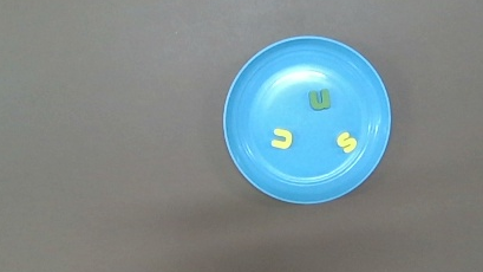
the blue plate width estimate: 19.7 cm
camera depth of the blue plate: 55.8 cm
